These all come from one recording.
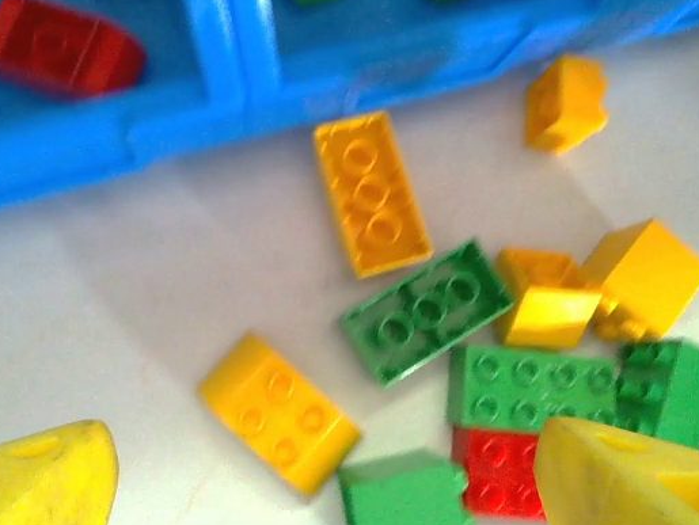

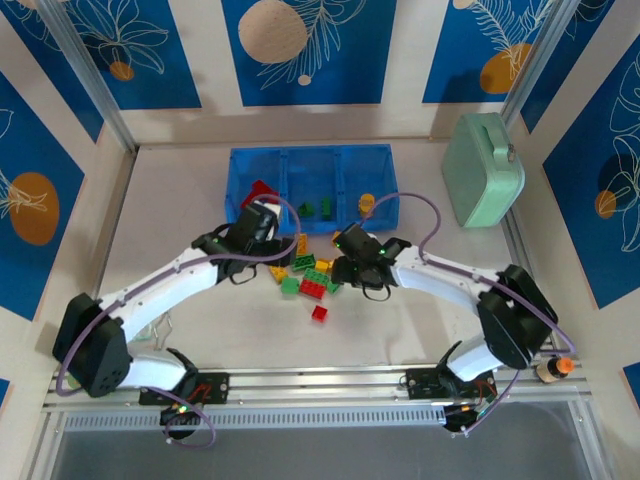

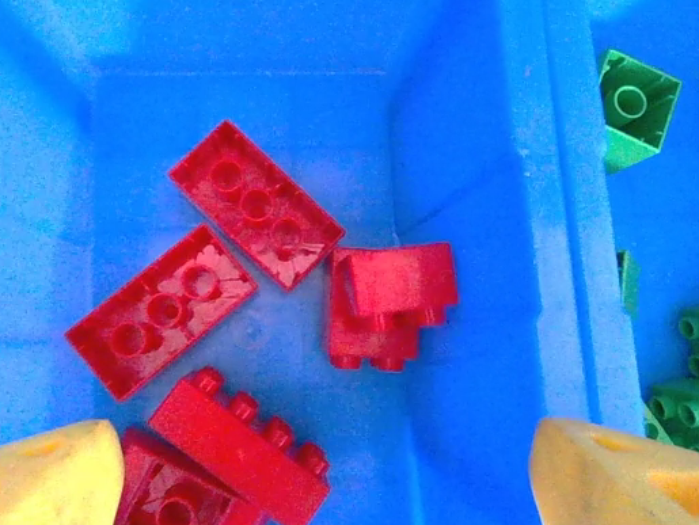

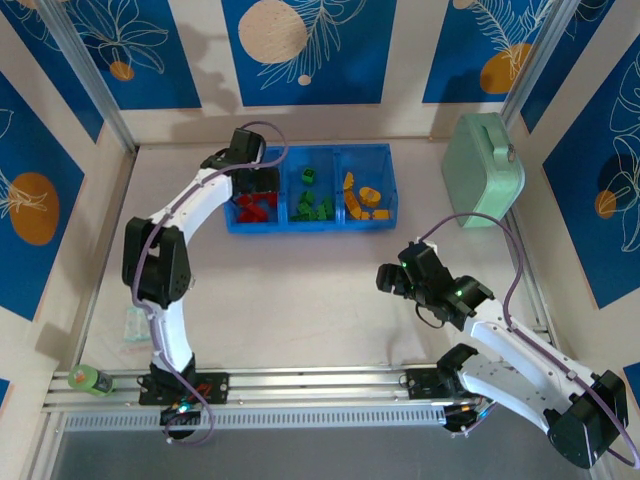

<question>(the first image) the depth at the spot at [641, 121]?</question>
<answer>About 27.1 centimeters.</answer>
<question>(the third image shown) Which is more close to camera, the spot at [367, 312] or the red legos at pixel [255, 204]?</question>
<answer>The spot at [367, 312].</answer>
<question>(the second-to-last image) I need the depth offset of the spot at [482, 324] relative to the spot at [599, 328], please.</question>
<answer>About 2.6 centimeters.</answer>
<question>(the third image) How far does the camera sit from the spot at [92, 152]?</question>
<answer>About 20.8 centimeters.</answer>
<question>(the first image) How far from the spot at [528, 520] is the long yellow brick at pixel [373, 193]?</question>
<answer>About 15.0 centimeters.</answer>
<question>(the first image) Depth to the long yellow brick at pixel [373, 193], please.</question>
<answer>About 22.1 centimeters.</answer>
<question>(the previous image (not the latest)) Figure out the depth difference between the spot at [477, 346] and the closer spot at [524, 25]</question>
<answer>About 2.3 centimeters.</answer>
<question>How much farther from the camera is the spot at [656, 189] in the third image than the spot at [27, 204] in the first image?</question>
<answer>3.3 centimeters.</answer>
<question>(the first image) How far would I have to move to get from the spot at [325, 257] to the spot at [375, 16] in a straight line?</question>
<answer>About 11.9 centimeters.</answer>
